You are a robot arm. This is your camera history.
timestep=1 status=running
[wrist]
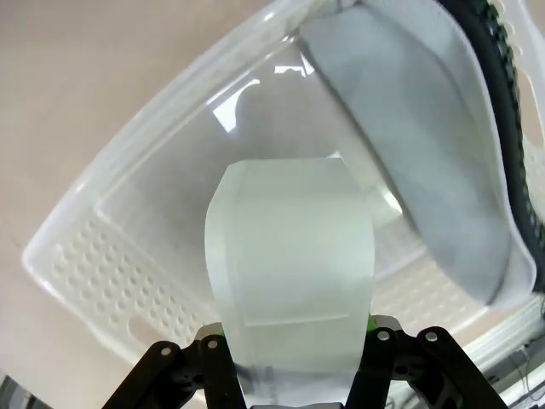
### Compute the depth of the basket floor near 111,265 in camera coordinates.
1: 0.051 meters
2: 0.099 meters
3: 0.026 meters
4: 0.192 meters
4

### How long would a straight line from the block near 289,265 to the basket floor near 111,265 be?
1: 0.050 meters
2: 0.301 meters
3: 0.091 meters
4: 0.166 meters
4

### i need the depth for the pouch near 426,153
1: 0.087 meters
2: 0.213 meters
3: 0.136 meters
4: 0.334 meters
3

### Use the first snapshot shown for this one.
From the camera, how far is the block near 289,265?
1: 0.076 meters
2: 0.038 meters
1

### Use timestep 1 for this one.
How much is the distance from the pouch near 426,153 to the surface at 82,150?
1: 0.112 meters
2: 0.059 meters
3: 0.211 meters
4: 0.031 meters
3

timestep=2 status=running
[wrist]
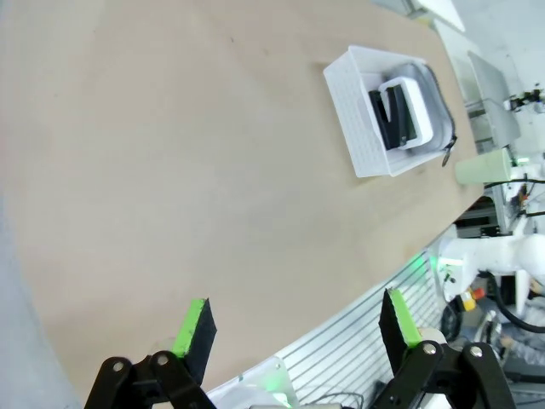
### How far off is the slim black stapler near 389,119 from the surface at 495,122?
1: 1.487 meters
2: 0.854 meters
1

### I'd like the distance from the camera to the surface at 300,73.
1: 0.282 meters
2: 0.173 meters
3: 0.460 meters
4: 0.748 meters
3

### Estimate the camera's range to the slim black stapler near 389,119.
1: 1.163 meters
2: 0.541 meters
2

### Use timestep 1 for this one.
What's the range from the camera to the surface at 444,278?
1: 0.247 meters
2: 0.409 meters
1

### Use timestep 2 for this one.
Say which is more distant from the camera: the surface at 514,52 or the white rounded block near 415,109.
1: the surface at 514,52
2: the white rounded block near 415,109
1

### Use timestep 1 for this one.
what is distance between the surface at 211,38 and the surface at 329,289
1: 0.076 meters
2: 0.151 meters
2

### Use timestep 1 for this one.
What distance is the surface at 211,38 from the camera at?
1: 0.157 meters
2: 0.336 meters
1

